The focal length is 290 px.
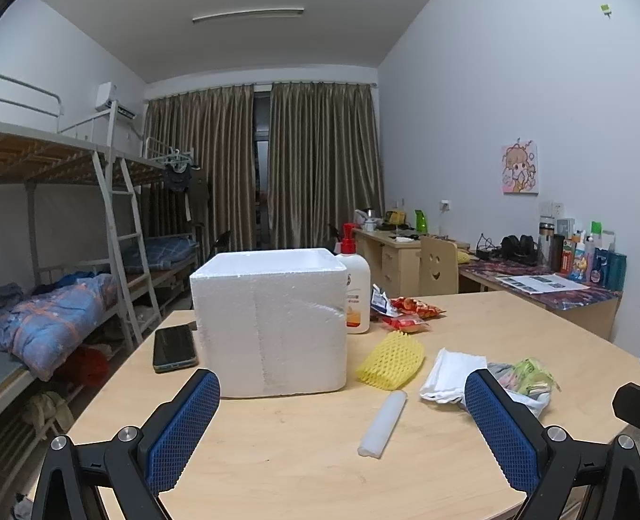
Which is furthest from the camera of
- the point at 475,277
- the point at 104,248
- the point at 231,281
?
the point at 104,248

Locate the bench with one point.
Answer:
(293,468)

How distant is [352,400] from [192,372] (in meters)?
0.244

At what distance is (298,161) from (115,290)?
9.038 feet

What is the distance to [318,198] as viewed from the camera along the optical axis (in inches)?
147.37

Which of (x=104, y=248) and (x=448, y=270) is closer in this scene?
(x=448, y=270)

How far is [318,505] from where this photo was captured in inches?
6.93

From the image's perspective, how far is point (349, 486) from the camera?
195mm

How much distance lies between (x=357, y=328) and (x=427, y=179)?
7.700 ft

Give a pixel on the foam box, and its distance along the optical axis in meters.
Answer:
(272, 319), 0.314 meters

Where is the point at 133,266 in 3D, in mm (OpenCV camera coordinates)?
(-1935, 22, 2573)

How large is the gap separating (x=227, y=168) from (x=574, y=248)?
3.712 meters

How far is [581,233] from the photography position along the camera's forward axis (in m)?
0.869

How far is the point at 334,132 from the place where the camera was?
11.923ft

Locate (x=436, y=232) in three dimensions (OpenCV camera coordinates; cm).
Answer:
(99.7, -25.1, 236.5)

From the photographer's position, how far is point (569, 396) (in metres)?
0.251

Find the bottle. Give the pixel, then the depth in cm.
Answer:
[357, 288], 50.6 cm

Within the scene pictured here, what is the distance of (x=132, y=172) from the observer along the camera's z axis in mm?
2374

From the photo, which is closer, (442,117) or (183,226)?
(442,117)

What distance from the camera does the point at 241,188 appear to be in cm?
365.1
